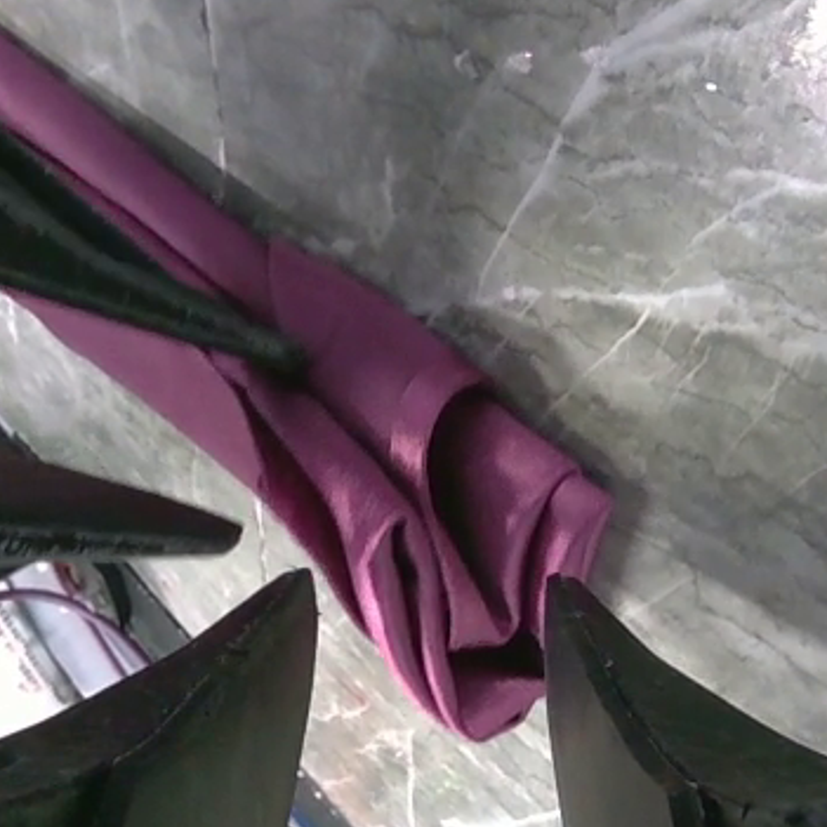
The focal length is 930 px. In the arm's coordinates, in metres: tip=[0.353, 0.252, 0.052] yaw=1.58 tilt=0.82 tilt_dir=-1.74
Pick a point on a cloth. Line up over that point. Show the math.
Cloth: pixel (437, 512)
Where the gripper would land: (526, 527)
Offset right in the picture ≈ -0.017 m
Offset up in the picture ≈ -0.006 m
Picture right, in the arm's axes = (cos(yaw), sin(yaw)) = (cos(1.58), sin(1.58)) = (-0.009, 1.000)
Picture up, in the arm's axes = (-sin(yaw), cos(yaw)) = (-1.000, -0.009)
Move = offset right * picture right + offset up * picture up = -0.017 * (-0.009, 1.000) + (-0.006) * (-1.000, -0.009) = (0.006, -0.017) m
Goal = tip + move = (0.353, 0.252) + (0.006, -0.017) = (0.359, 0.235) m
Distance to move = sqrt(0.006^2 + (-0.017)^2) = 0.018 m
Lined up to begin with (within 0.02 m)? 0.018 < 0.02, so yes
